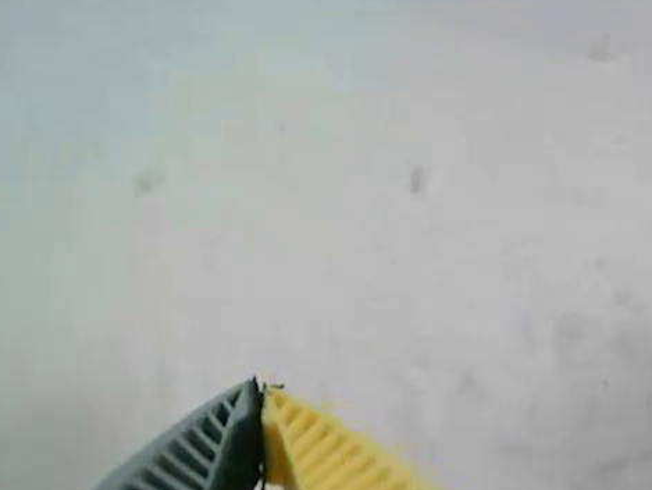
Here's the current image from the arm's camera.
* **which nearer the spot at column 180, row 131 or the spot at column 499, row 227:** the spot at column 499, row 227
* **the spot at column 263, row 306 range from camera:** 282 mm
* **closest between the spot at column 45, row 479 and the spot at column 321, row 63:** the spot at column 45, row 479
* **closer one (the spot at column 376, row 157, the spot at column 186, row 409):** the spot at column 186, row 409
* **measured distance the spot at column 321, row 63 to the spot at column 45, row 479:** 266 mm
